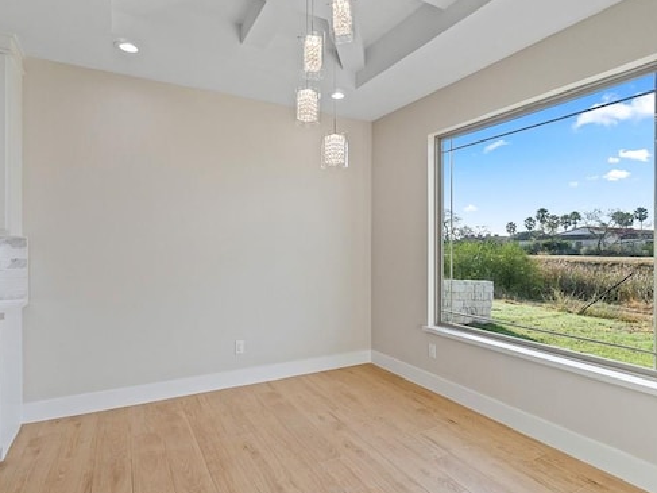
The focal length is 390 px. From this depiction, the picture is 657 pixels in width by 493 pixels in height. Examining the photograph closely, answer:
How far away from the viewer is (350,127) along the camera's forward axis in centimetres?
415

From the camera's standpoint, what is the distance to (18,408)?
2696mm

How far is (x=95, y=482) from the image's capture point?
2137 mm

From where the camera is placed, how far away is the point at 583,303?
2.51m

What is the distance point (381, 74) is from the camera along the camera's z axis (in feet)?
10.0

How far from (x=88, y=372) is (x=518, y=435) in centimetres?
317

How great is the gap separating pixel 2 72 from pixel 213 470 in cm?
277

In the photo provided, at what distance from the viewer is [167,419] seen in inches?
113

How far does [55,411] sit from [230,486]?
1.68m

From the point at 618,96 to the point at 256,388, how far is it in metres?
3.42

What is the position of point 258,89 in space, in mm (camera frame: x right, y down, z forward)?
(-618, -1381, 3384)

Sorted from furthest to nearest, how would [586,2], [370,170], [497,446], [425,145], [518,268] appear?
[370,170] > [425,145] > [518,268] > [497,446] > [586,2]

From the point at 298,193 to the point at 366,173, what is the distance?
2.86ft

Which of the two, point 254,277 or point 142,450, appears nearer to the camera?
point 142,450

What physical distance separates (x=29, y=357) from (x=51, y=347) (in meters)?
0.14

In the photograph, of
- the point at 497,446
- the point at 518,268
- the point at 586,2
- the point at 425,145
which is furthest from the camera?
the point at 425,145

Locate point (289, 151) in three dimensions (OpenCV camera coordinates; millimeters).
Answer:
(-385, -931, 3787)

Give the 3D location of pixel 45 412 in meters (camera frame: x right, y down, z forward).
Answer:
(-2.07, 1.21, 2.86)

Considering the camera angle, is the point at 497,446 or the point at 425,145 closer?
the point at 497,446

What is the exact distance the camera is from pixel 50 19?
91.2 inches

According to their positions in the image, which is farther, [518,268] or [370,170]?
[370,170]

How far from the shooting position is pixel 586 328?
2.48m

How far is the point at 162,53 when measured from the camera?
2781mm
